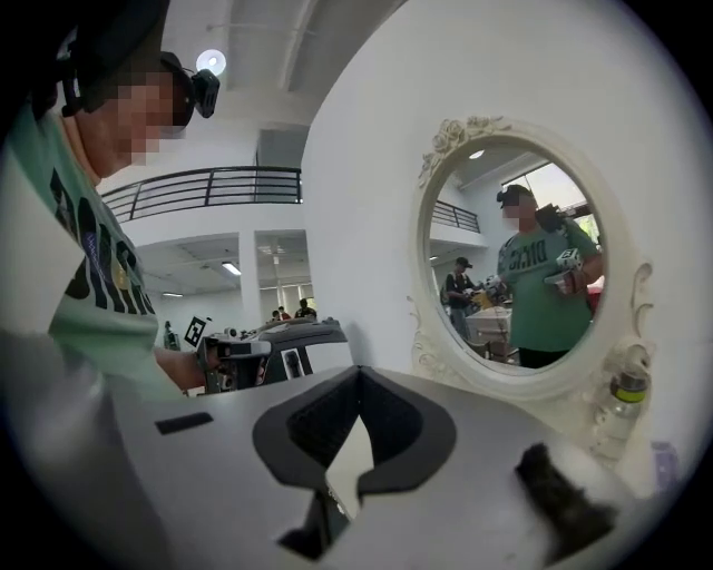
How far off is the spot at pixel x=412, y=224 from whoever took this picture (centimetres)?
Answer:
about 51.4 cm
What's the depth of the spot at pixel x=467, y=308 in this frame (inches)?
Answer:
about 16.4 in
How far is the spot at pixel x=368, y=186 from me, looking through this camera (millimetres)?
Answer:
about 745 mm
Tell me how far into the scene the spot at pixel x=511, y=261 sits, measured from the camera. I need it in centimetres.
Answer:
about 30.4 cm
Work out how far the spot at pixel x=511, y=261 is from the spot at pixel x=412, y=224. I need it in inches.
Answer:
about 12.1 in
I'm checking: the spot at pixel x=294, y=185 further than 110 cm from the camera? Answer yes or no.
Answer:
yes
